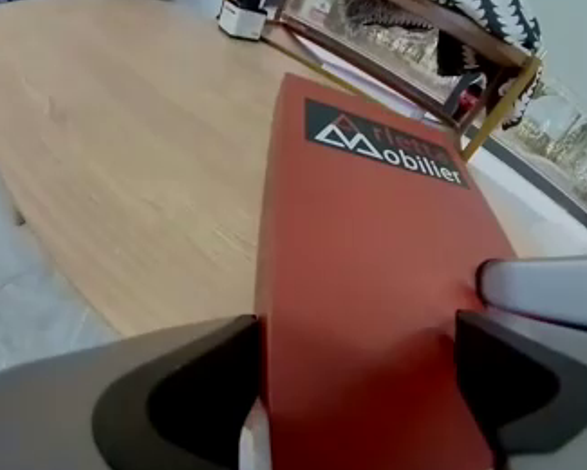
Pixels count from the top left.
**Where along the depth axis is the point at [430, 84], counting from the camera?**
35.2 in

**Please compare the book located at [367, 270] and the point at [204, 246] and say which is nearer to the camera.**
the book located at [367, 270]

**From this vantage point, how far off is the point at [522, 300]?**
3.8 in

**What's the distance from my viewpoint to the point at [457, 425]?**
2.9 in

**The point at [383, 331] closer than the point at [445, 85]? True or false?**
true

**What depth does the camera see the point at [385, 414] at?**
2.9 in

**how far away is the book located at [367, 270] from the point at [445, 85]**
44.4 in

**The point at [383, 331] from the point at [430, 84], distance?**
45.2 in

